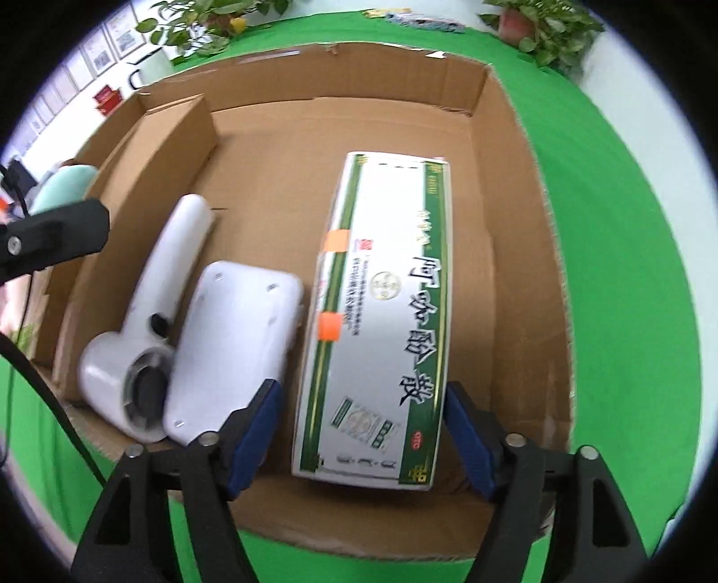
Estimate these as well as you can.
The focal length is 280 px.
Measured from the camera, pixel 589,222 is 18.7 cm away.
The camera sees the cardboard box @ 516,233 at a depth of 13.7 cm.
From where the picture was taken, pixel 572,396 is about 8.1 cm away.
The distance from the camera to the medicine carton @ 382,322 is 10.8 cm.
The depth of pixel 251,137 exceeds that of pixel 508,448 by 14.0 cm.
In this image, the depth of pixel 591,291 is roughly 16.2 cm.
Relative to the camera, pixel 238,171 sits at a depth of 18.9 cm.
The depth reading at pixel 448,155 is 19.0 cm.
